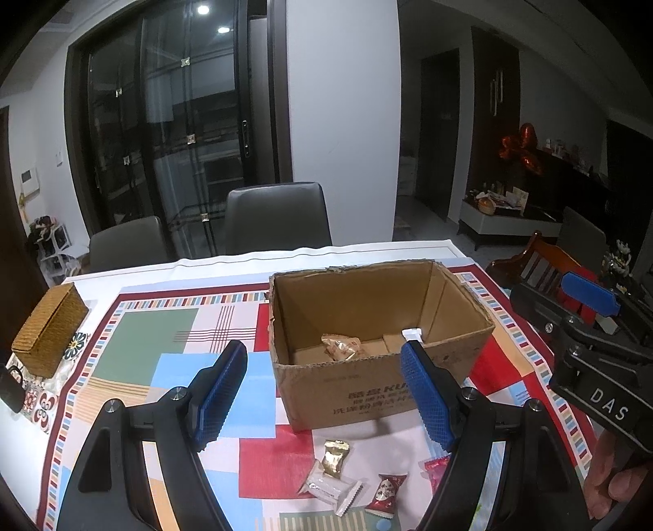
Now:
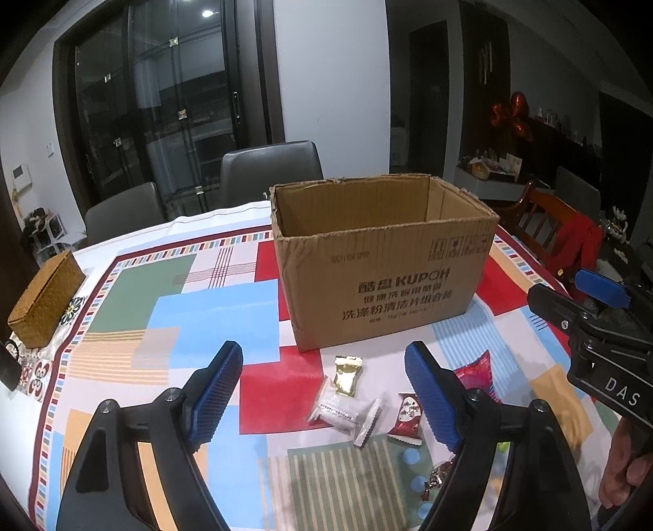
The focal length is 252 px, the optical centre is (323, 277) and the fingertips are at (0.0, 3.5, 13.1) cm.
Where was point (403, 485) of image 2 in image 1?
out of view
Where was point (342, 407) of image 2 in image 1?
[328, 486]
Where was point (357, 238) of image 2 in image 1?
[349, 366]
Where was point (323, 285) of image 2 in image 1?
[315, 396]
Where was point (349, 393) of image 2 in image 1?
[334, 474]
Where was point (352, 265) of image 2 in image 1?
[343, 383]
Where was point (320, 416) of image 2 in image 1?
[308, 491]
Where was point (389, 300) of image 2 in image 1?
[376, 400]
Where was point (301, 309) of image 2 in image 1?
[295, 408]
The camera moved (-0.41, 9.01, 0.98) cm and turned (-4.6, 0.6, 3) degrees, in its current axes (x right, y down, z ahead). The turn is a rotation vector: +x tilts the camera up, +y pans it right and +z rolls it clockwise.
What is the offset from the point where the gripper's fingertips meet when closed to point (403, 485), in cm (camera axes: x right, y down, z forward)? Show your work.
Match in image 1: out of view, so can't triangulate
Depth by eye ≈ 16.3 cm
Right of the camera ≈ 7.3 cm
Down from the camera ≈ 19.0 cm
Offset = (right, down, depth) - fingertips = (7.3, 19.0, 16.3) - (0.0, 3.5, 13.1) = (7.3, 15.5, 3.2) cm
Between the fingers? no
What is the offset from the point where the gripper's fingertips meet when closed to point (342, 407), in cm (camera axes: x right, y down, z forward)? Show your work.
Match in image 1: (328, 486)
Lens distortion: too large to triangulate
Depth by eye ≈ 20.9 cm
Right of the camera ≈ 1.8 cm
Down from the camera ≈ 11.9 cm
Offset = (right, down, depth) - fingertips = (1.8, 11.9, 20.9) - (0.0, 3.5, 13.1) = (1.8, 8.4, 7.8) cm
Between the fingers? no
